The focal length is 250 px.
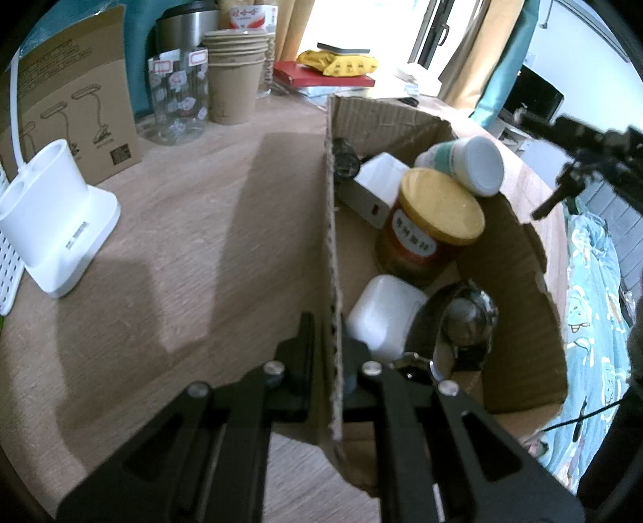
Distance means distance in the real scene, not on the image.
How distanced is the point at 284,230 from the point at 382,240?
70 millimetres

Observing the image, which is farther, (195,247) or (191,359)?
(195,247)

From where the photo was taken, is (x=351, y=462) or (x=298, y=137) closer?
(x=351, y=462)

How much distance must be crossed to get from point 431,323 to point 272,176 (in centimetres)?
17.2

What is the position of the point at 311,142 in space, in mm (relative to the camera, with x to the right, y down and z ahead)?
(-8, -130, 251)

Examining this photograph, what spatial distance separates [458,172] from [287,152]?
165 millimetres

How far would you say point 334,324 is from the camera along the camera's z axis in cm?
7.9

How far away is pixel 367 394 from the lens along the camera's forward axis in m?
0.07

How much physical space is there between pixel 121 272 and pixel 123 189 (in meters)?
0.10

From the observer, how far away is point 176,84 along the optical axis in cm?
15.8

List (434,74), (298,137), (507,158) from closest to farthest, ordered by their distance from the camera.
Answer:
(298,137) < (507,158) < (434,74)

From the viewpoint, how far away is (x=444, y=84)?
78.6 cm

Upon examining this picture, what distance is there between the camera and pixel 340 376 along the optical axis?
7.1cm

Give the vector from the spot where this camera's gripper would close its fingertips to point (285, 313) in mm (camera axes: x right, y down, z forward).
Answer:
(-20, -3, 13)

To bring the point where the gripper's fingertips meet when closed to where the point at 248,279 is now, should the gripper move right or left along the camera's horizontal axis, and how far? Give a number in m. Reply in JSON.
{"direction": "left", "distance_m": 0.044}

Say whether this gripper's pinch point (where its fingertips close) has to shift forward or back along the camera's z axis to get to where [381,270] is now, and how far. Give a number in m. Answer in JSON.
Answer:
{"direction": "forward", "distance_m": 0.031}

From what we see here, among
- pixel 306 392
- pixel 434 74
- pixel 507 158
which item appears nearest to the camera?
pixel 306 392

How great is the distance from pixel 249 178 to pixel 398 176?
4.97 inches

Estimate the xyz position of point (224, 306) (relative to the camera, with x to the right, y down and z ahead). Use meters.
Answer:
(-0.056, 0.028, 0.138)

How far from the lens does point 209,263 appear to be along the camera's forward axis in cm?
15.1

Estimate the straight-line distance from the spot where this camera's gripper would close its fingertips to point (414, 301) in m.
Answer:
0.06

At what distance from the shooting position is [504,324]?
0.12 m

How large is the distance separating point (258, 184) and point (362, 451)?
8.20 inches

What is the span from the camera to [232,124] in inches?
9.90

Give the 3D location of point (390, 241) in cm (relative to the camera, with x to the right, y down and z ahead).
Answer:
(4.3, -1.1, 14.4)

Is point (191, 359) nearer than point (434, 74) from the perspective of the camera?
Yes

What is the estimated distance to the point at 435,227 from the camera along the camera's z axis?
0.370 ft
